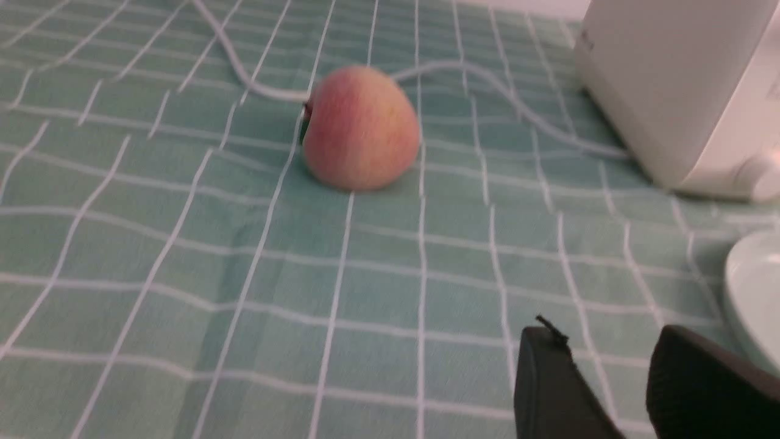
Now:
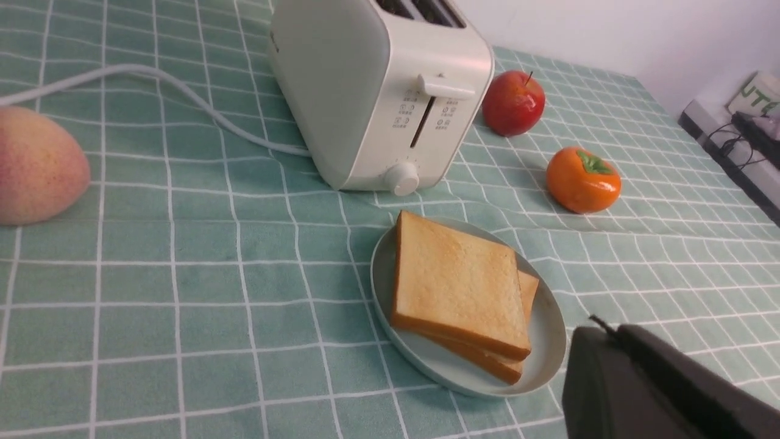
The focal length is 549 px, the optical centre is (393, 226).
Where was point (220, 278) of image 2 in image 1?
[544, 271]
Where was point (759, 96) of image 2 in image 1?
out of view
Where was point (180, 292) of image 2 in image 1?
[504, 277]
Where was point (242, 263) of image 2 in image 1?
[566, 258]
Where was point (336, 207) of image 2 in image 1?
[669, 211]
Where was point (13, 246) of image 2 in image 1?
[346, 208]
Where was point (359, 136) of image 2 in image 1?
[717, 116]
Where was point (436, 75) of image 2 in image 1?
out of view
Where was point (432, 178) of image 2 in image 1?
out of view
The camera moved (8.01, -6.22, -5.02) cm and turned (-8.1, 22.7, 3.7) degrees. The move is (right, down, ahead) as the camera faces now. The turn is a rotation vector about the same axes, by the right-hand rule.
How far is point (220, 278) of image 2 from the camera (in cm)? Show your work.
In image 1: (544, 271)
Lens distortion: small
Without the rotation = (544, 271) rotated by (8.1, -22.7, -3.7) degrees = (322, 190)
Shift in x = 322 - 220 = 102 px
Pixels from centre = 322 - 393 = -71 px
Depth = (focal length * move right - pixels from centre * move ahead) / shift = (549 * 8.01 - (-71) * (-5.02)) / 102 = (4397.49 - 356.42) / 102 = 4041.07 / 102 = 39.6 cm
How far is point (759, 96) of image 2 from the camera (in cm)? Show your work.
In image 1: out of view, so can't triangulate
Depth by eye: about 119.1 cm
